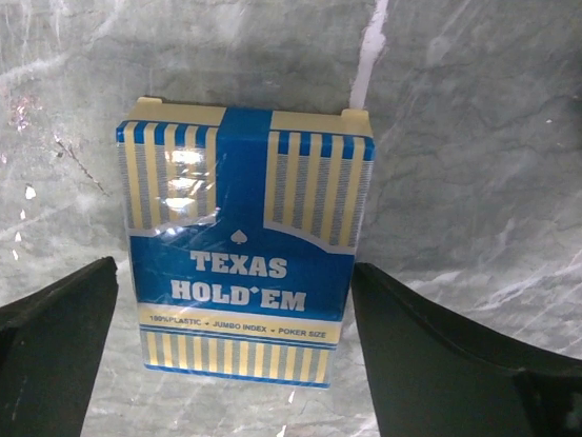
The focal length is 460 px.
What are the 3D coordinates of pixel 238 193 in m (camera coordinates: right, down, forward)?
(-0.014, -0.007, 0.118)

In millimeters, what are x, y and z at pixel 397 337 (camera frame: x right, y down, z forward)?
(23, 26, 103)

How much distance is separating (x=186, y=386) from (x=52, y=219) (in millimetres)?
92

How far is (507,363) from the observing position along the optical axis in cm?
7.1

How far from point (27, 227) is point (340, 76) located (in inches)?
4.59

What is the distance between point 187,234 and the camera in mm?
125

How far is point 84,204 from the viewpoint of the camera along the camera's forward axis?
0.146 meters

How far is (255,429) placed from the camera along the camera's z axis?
0.681 feet

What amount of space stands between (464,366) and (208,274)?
79mm

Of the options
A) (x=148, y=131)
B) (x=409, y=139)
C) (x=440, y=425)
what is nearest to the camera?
(x=440, y=425)

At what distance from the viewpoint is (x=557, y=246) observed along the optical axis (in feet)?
0.496

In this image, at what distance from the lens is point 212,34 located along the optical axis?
0.118m

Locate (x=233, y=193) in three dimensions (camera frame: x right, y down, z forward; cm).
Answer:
(-1.5, -0.7, 11.8)

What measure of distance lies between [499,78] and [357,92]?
3.6cm

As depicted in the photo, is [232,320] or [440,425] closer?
[440,425]

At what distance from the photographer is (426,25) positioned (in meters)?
0.117

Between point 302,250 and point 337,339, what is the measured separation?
3.6cm

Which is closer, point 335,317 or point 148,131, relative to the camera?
point 148,131

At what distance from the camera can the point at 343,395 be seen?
193 millimetres

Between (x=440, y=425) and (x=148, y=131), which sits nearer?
(x=440, y=425)

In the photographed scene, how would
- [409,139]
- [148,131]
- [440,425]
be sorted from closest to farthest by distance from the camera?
[440,425], [148,131], [409,139]

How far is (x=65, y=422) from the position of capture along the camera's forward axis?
0.105 metres

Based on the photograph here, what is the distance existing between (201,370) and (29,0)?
4.81 inches
